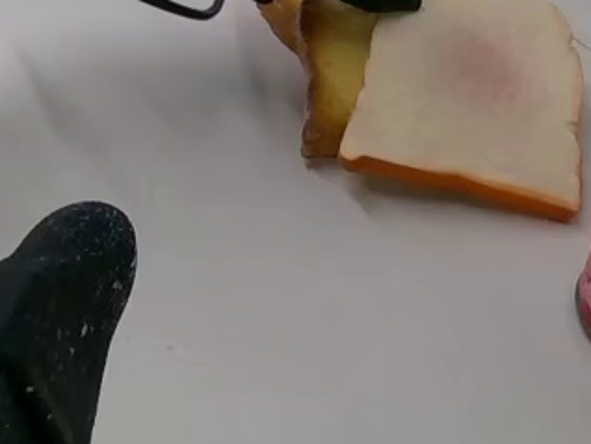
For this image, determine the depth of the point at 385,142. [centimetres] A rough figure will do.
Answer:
34 centimeters
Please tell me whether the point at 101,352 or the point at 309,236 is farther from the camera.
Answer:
the point at 309,236
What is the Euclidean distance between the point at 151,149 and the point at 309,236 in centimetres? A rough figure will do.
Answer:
10 centimeters
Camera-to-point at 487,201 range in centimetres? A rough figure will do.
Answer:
35 centimeters
